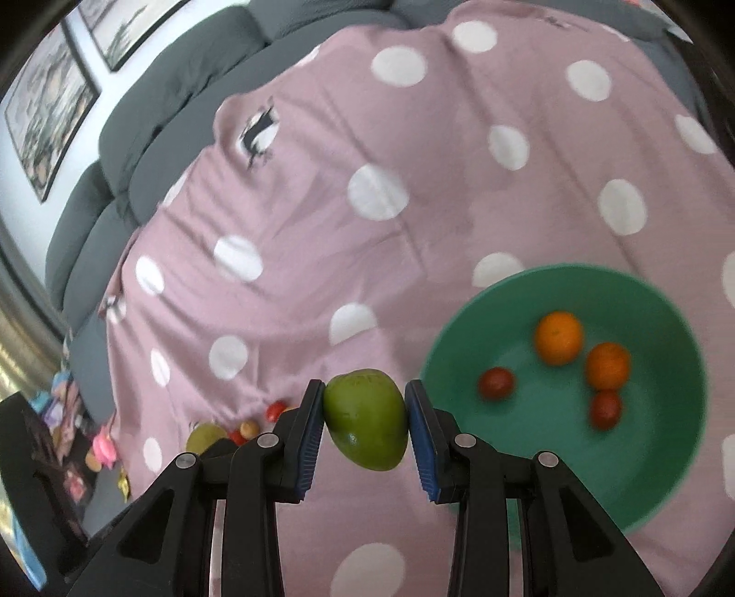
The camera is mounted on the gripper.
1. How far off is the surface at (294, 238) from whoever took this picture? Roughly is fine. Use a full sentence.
In this image, the depth of the surface at (294, 238) is roughly 0.33m.
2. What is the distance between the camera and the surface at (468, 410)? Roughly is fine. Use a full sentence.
In this image, the depth of the surface at (468, 410) is roughly 0.22m.
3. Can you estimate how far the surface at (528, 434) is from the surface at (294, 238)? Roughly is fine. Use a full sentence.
The actual distance between the surface at (294, 238) and the surface at (528, 434) is close to 0.32m.
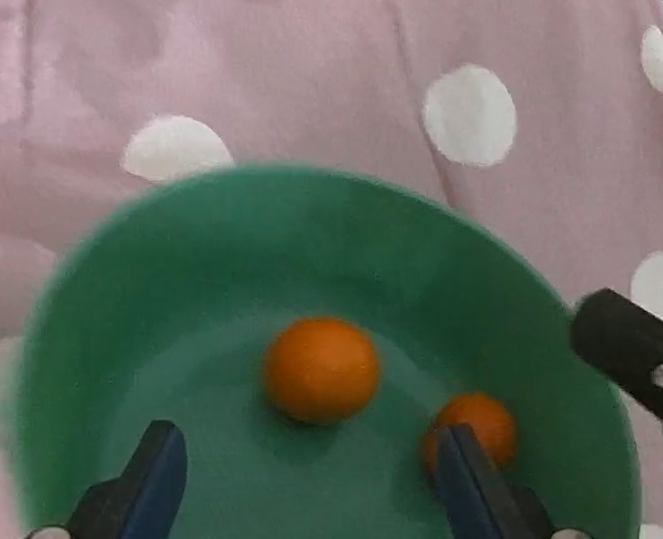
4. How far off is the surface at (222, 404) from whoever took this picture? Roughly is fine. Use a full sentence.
In this image, the depth of the surface at (222, 404) is roughly 0.22m.
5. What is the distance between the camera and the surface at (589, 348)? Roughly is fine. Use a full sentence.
In this image, the depth of the surface at (589, 348) is roughly 0.12m.
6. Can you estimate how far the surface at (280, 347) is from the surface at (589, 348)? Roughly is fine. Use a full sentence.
The actual distance between the surface at (589, 348) and the surface at (280, 347) is close to 0.12m.
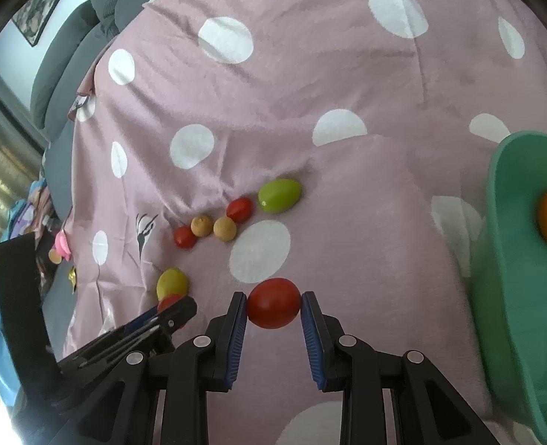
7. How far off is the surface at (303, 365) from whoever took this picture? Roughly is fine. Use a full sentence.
In this image, the depth of the surface at (303, 365) is roughly 0.14m.
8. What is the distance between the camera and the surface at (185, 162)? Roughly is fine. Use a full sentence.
In this image, the depth of the surface at (185, 162) is roughly 0.28m.
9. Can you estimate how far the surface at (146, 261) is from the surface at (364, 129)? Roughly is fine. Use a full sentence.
The actual distance between the surface at (364, 129) and the surface at (146, 261) is close to 0.30m.
